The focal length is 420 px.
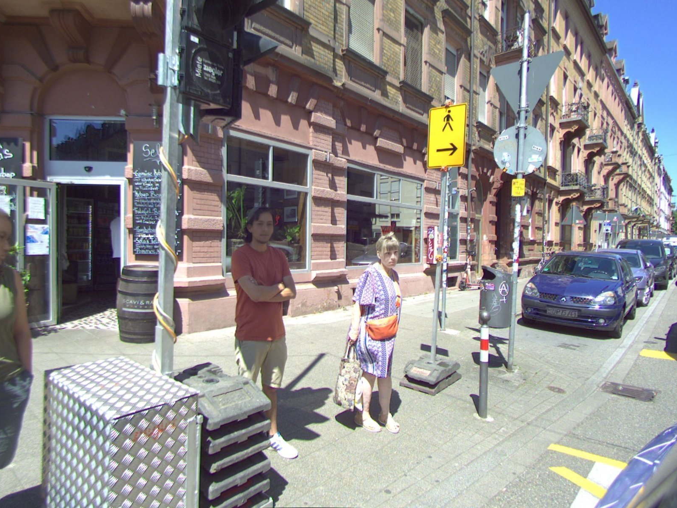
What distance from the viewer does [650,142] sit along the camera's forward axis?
54395 millimetres

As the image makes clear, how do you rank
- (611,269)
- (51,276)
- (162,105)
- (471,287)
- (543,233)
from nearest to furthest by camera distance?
(162,105)
(51,276)
(611,269)
(471,287)
(543,233)

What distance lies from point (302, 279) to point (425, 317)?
242 centimetres

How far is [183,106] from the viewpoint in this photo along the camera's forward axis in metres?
2.12

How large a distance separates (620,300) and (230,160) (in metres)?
9.97

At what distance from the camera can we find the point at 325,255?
8.43m

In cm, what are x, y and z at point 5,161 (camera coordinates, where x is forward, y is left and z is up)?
(566, 474, 127)

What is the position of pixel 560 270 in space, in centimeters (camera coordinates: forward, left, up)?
(954, -482, -34)

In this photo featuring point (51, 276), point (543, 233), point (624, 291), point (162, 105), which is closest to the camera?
point (162, 105)

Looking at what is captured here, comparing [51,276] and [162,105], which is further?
[51,276]

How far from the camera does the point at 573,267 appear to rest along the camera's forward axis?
9.43 metres

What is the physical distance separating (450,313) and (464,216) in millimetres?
5630

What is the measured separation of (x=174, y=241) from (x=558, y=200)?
866 inches

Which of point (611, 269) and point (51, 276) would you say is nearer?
point (51, 276)

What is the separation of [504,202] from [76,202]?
14.8 m

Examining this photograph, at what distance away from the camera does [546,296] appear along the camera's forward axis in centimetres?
810

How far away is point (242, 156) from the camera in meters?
11.9

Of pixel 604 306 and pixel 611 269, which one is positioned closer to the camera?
pixel 604 306

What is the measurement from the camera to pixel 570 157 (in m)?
23.6

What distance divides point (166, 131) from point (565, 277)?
25.6 feet

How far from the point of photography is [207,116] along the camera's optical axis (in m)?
2.22

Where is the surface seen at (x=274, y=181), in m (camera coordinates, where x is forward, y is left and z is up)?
(7.33, 1.13, 1.23)

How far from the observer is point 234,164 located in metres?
13.0
